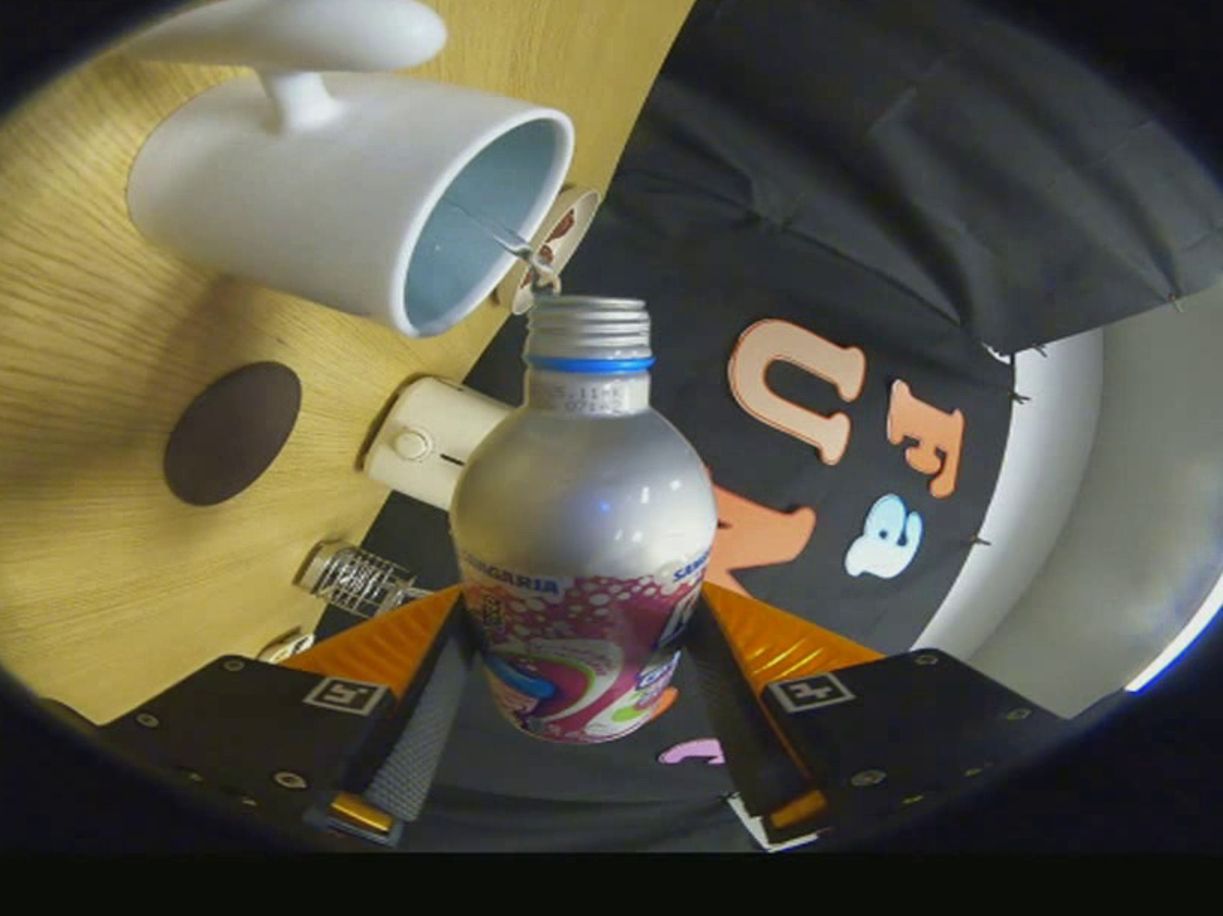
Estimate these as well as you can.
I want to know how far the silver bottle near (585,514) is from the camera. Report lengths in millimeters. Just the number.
96

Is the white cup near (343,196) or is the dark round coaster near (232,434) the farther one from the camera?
dark round coaster

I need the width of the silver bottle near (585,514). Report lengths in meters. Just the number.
0.061

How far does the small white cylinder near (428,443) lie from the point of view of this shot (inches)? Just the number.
15.4

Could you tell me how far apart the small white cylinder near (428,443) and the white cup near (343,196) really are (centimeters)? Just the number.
33.4

